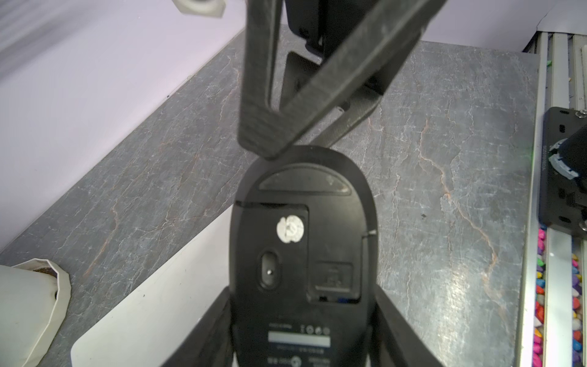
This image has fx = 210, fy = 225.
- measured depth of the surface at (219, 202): 337 mm
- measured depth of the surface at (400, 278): 245 mm
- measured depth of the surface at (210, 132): 426 mm
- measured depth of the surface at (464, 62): 407 mm
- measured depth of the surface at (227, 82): 507 mm
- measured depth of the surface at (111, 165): 426 mm
